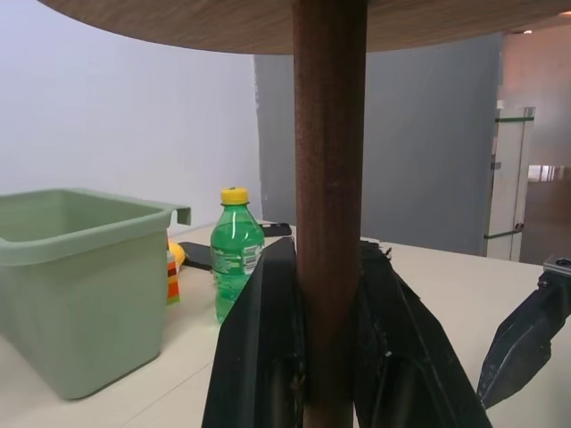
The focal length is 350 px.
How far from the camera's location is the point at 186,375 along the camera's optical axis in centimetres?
32.5

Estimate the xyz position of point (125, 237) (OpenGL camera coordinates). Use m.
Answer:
(-0.134, -0.018, -0.292)

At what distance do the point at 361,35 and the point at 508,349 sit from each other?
145mm

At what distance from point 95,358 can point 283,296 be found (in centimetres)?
30.2

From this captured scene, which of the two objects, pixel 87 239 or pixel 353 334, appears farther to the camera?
pixel 87 239

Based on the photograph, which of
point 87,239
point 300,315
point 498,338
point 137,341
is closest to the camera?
point 300,315

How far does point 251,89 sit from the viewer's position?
89.0cm

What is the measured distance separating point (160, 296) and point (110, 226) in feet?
0.308

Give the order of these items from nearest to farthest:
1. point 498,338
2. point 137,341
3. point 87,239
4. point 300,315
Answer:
point 300,315 → point 498,338 → point 87,239 → point 137,341

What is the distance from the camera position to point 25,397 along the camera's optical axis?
0.994ft

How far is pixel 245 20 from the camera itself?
0.282 feet

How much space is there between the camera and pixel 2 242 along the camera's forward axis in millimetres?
248

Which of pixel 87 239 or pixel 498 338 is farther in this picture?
pixel 87 239

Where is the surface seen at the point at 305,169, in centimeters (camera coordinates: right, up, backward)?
(0.4, 0.9, -6.6)

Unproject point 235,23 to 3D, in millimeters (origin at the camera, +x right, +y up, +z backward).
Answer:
(-13, 50, -90)

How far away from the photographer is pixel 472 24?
0.286ft

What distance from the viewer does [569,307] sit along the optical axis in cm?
16.8

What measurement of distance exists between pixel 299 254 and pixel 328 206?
0.46 inches

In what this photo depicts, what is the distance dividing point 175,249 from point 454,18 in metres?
0.519

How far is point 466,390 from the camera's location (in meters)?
0.056

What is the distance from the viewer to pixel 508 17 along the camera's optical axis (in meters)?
0.082

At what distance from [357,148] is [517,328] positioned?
0.140 m

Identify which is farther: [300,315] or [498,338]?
[498,338]
